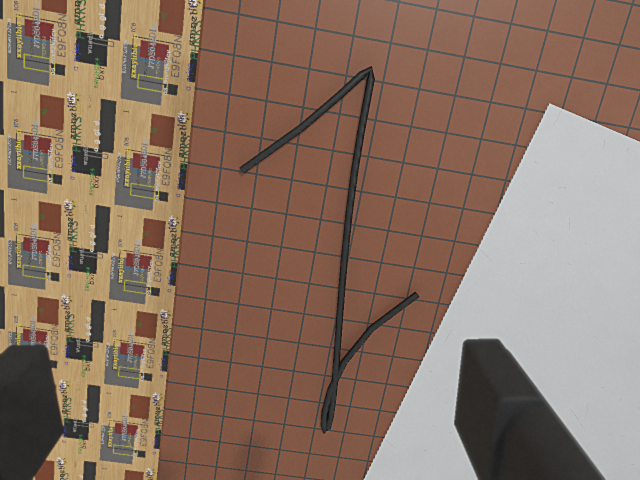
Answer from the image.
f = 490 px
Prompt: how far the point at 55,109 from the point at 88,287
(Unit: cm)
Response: roughly 37.9 centimetres

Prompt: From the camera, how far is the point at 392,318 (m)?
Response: roughly 0.343 metres

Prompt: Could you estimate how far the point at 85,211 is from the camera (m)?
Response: roughly 1.030 metres

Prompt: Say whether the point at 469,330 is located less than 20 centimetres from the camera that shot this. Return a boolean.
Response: false

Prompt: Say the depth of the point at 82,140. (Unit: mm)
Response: roughly 989 millimetres

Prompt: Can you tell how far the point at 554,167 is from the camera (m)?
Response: roughly 0.314 metres

